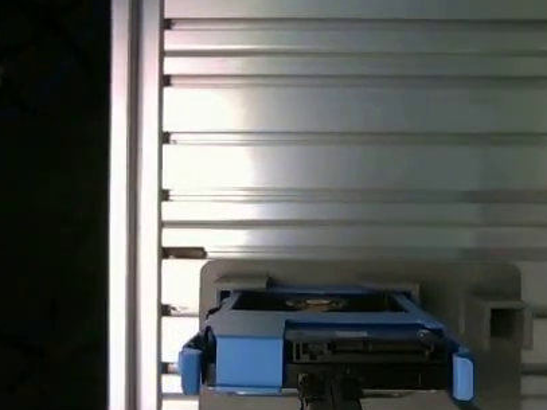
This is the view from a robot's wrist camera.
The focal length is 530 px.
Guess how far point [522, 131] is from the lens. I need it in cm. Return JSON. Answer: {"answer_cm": 35.9}
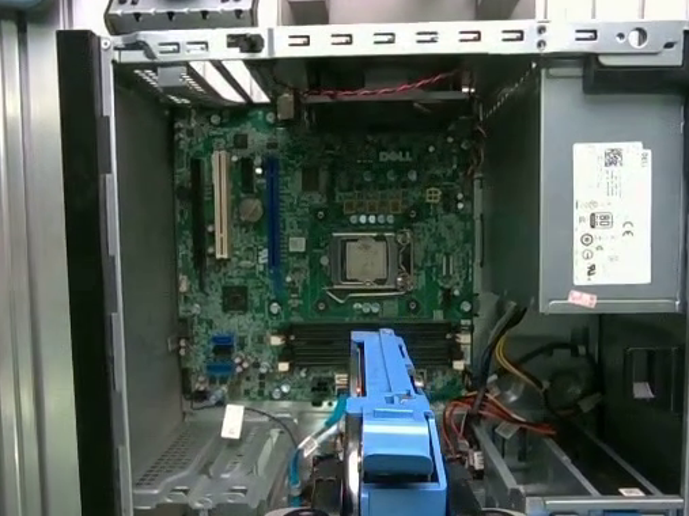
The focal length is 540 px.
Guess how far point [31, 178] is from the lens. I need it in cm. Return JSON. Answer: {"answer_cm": 47.1}
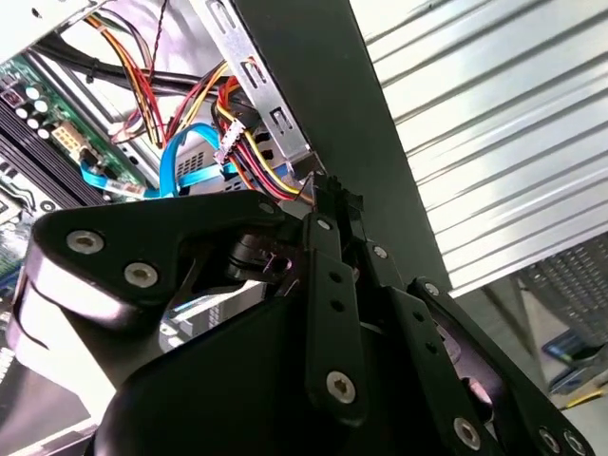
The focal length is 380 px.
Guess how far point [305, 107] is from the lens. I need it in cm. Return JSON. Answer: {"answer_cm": 15.2}
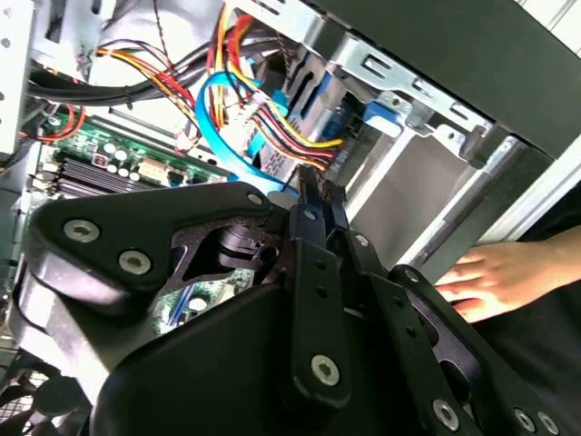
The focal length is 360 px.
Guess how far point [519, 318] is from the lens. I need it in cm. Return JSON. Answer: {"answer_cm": 64.7}
